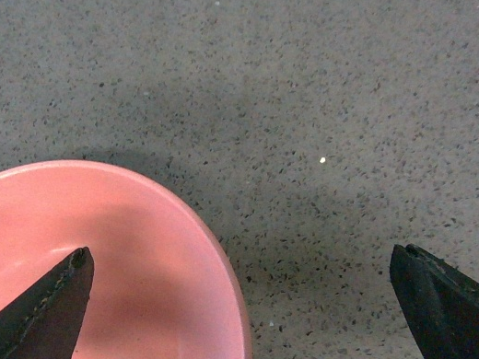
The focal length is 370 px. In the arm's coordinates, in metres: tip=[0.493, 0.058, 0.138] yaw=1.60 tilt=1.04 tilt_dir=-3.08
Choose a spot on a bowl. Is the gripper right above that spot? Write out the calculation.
Bowl: at (166, 325)
Spot straight below the gripper: (227, 274)
Gap right in the picture ≈ -0.026 m
Gap up in the picture ≈ -0.009 m
Picture right, in the arm's axes = (cos(yaw), sin(yaw)) = (cos(1.60), sin(1.60)) = (-0.029, 1.000)
Picture up, in the arm's axes = (-sin(yaw), cos(yaw)) = (-1.000, -0.029)
Move = gap right × picture right + gap up × picture up = -0.026 × (-0.029, 1.000) + (-0.009) × (-1.000, -0.029) = (0.010, -0.026) m
Goal = tip + move = (0.493, 0.058) + (0.010, -0.026) = (0.503, 0.032) m
Length of the move = √(0.010² + (-0.026)²) = 0.028 m
Lined up (within 0.02 m)? 0.028 ≥ 0.02, so no
